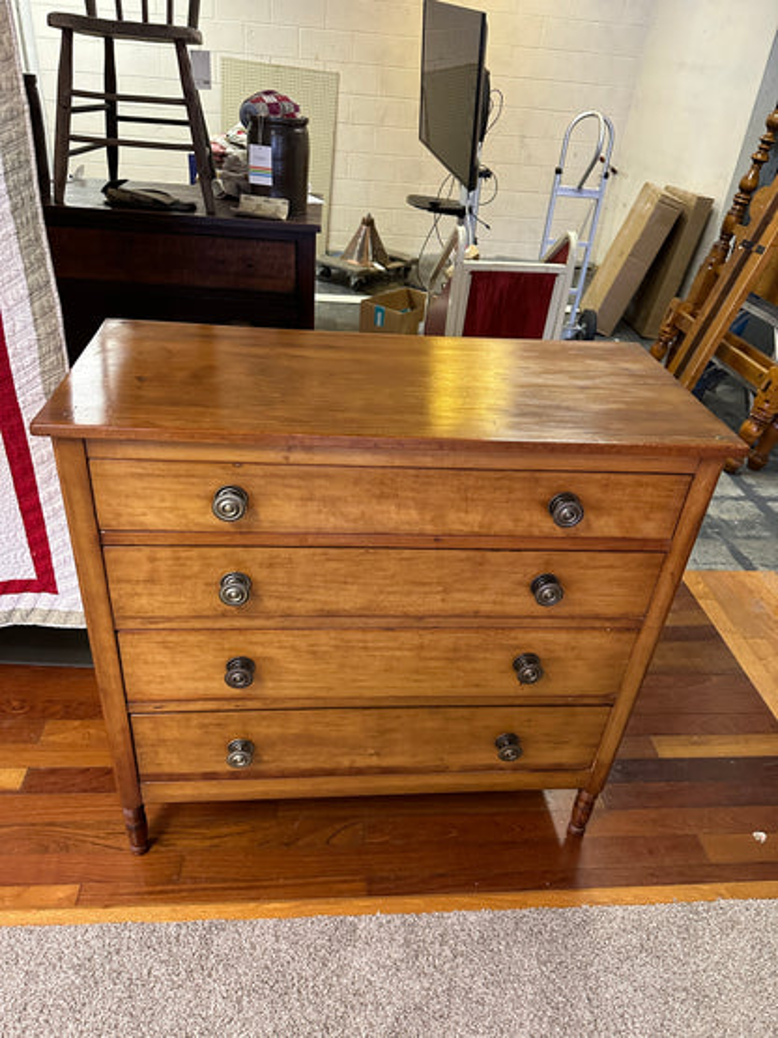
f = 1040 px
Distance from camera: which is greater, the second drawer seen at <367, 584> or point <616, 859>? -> point <616, 859>
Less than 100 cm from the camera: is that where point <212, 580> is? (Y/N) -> N
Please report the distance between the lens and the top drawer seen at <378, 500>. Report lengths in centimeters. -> around 163 cm
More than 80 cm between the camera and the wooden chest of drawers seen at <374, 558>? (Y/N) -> Y
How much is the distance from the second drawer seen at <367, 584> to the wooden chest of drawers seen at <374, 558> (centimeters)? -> around 5 cm
